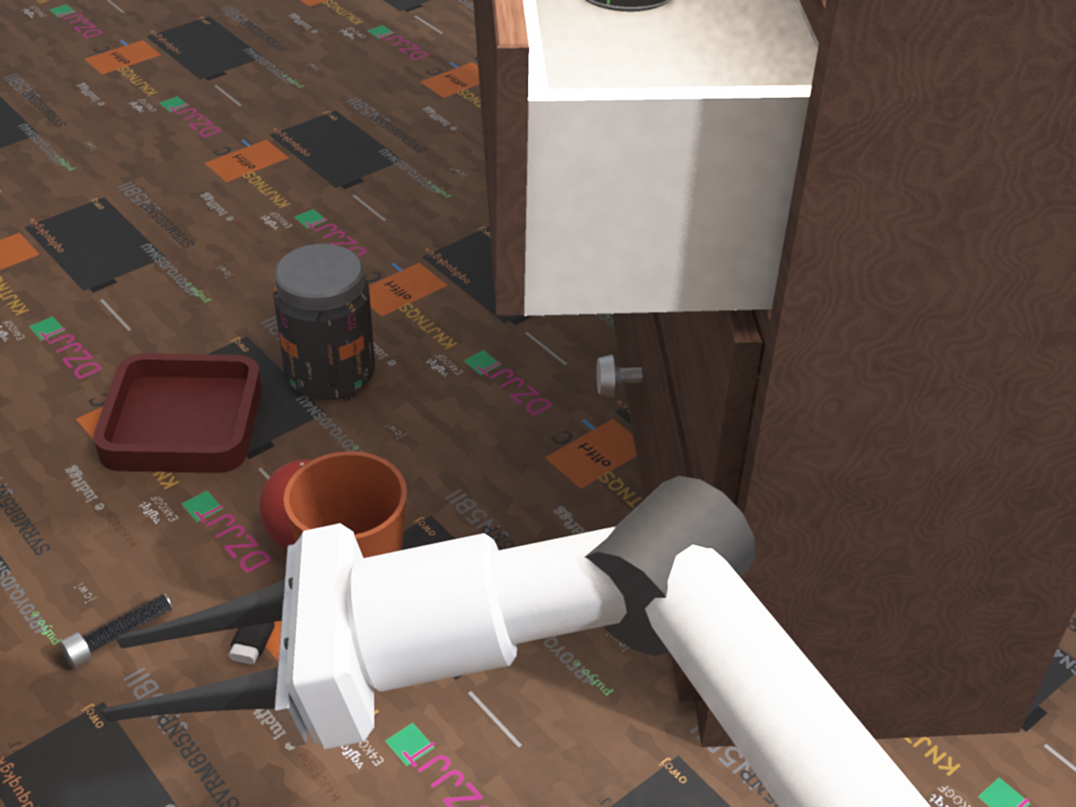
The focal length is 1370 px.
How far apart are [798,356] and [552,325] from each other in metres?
0.486

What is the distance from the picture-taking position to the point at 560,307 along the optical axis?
1.913ft

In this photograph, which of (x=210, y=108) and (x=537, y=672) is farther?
(x=210, y=108)

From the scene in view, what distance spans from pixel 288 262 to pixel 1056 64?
0.579 metres

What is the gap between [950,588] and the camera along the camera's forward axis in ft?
2.282

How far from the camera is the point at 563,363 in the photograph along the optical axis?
3.353ft

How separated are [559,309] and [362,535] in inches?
9.13

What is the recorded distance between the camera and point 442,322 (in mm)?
1055

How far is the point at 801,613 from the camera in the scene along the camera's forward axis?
2.301 ft

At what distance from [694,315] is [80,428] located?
484 mm

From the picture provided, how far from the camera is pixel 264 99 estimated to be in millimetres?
1294

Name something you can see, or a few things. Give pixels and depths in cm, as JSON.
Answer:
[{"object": "plug", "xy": [250, 642], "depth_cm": 81.1}, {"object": "bolt", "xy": [108, 632], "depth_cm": 81.4}]

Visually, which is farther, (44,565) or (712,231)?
(44,565)

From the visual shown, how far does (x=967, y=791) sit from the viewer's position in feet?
2.500

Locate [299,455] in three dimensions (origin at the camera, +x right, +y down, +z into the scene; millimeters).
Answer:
(-165, 36, 944)

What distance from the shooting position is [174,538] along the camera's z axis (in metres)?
0.886

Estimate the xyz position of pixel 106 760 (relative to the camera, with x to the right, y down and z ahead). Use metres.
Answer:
(-0.242, 0.200, 0.764)
